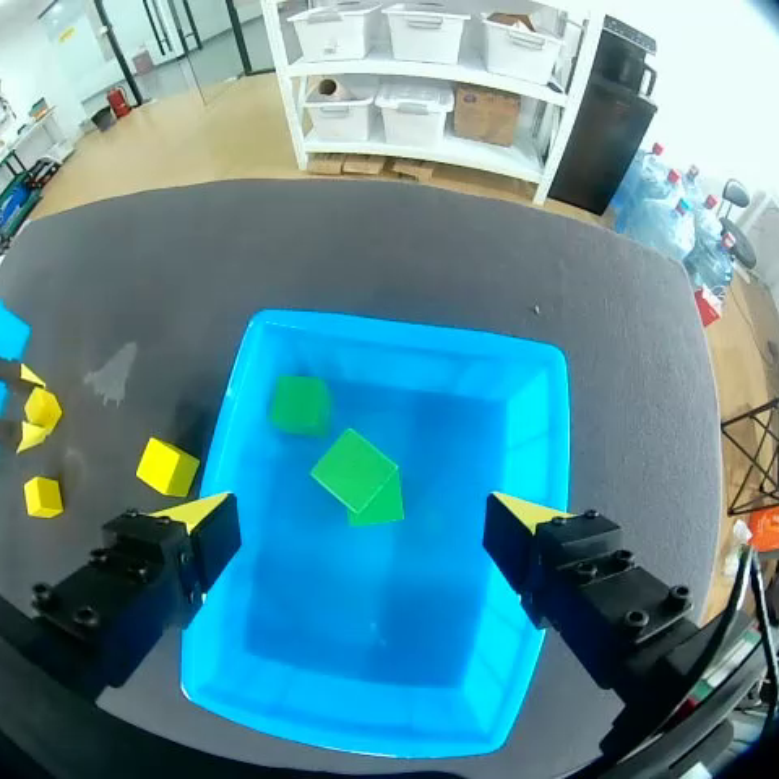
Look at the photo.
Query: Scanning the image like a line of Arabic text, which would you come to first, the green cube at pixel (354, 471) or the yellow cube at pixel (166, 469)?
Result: The green cube
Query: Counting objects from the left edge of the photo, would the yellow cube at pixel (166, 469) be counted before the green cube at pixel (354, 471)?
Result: Yes
